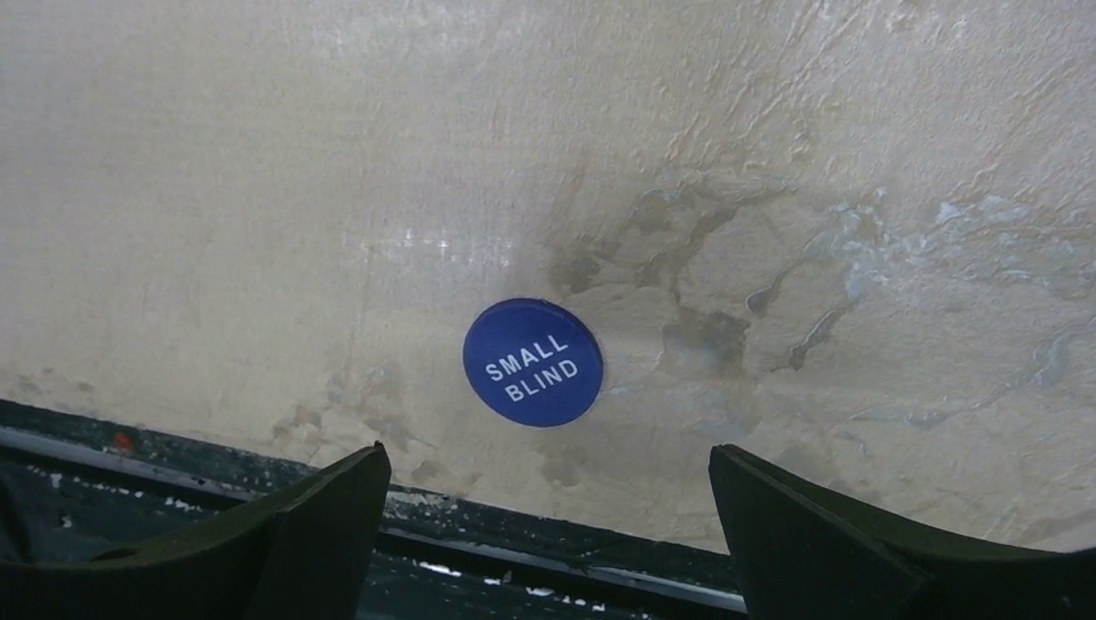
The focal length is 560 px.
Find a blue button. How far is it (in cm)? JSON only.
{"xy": [534, 367], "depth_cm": 18.7}
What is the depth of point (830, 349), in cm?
16.4
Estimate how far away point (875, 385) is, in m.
0.17
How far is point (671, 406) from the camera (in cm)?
18.5
